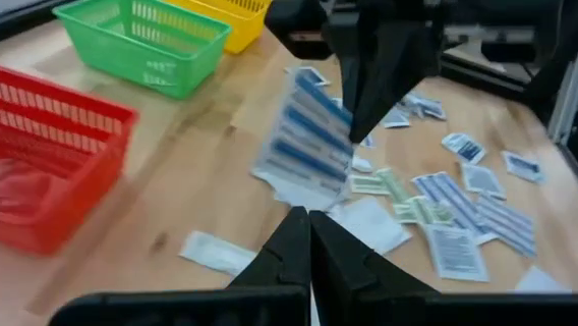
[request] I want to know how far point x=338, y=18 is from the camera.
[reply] 225 mm
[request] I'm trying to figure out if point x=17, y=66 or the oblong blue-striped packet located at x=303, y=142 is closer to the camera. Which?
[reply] the oblong blue-striped packet located at x=303, y=142
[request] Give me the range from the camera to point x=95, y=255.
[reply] 215 mm
